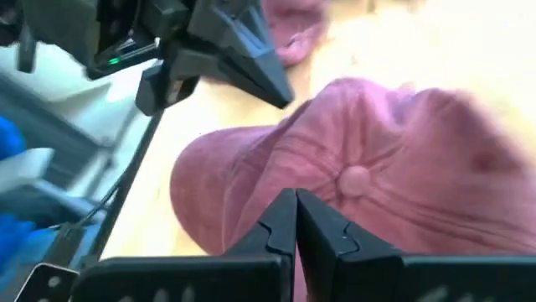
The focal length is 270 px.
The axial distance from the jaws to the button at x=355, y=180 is 1.7 in.
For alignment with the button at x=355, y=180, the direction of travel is right.
